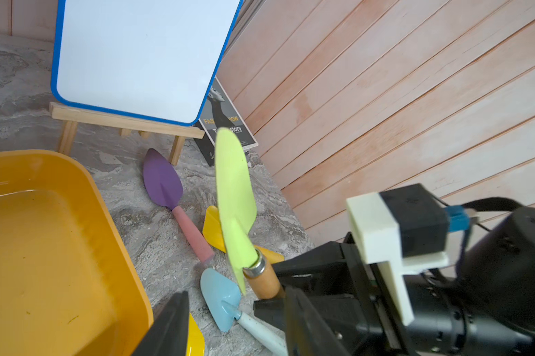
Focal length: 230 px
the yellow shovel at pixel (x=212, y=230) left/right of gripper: Left.
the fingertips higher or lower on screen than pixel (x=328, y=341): Higher.
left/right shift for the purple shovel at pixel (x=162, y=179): 13.3cm to the left.
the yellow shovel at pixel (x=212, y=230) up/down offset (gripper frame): 19.1cm down.
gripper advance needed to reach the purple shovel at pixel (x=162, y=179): 29.5cm.
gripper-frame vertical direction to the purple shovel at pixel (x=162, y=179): Down.
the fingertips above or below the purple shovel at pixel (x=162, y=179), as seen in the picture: Below.
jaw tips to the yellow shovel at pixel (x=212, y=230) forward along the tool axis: 26.0cm.
